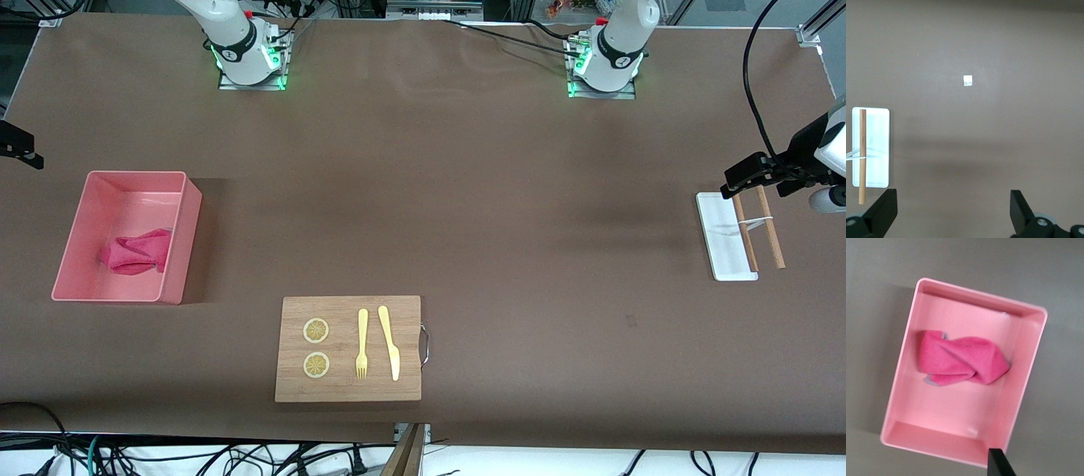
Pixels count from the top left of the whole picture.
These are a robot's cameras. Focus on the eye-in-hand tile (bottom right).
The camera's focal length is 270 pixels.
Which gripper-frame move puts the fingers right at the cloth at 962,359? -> 3.1 inches right, 0.5 inches up and 14.6 inches forward.
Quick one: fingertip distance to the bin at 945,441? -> 16.9 inches.
